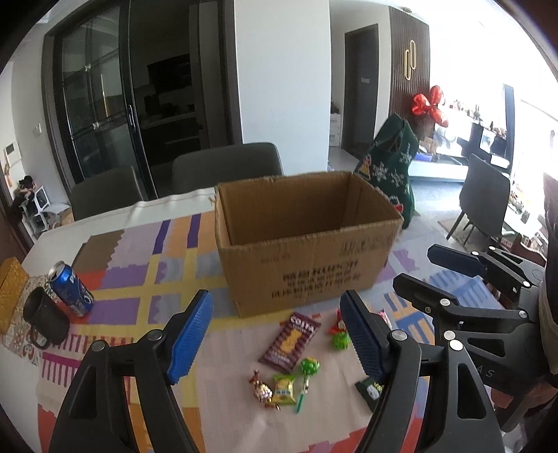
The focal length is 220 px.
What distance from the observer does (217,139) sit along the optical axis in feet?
4.66

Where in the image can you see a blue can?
[72,288]

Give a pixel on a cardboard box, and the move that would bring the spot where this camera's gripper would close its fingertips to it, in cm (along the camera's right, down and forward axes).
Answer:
[307, 244], offset (3.3, -2.7, 9.5)

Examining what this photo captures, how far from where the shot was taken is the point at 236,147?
2.155ft

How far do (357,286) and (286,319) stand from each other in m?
0.12

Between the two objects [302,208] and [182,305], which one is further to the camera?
[302,208]

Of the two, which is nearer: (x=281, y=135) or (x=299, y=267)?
(x=299, y=267)

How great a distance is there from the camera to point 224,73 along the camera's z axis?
99.7cm

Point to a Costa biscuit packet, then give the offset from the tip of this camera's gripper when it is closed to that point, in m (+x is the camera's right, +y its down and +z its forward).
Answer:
[289,342], offset (0.018, 0.108, 0.134)

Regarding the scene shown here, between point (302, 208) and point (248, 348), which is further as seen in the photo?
point (302, 208)

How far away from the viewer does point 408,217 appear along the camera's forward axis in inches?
16.23

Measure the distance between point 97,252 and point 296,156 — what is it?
130.8cm

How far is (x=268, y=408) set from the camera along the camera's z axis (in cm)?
20.0

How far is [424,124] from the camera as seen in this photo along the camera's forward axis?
189.4 cm

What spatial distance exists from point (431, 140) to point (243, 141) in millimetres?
2279

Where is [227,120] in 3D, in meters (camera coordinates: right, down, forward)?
(-0.313, -0.754, 1.210)

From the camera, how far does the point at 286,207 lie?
362 mm

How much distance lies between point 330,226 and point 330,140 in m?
3.42

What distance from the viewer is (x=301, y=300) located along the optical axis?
30.2 centimetres

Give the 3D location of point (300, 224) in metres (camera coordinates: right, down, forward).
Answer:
(0.045, -0.022, 0.393)
